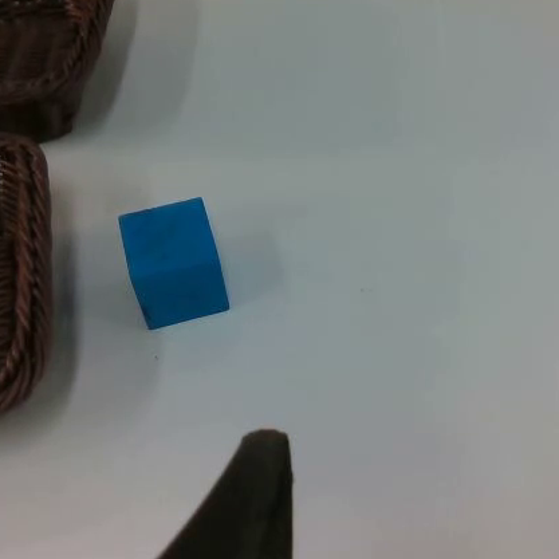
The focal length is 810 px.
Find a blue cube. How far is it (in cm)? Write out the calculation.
Pixel: (169, 243)
Opposite edges: (159, 207), (187, 320)
Size in pixels = √((187 - 159)² + (320 - 207)²) = 116 px
True size ≈ 6.7 cm
Depth = focal length × true size / size in pixels = 810 × 6.7 / 116 = 46.8 cm
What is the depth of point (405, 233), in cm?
51.6
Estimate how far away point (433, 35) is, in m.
0.65
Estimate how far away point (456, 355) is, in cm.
45.5
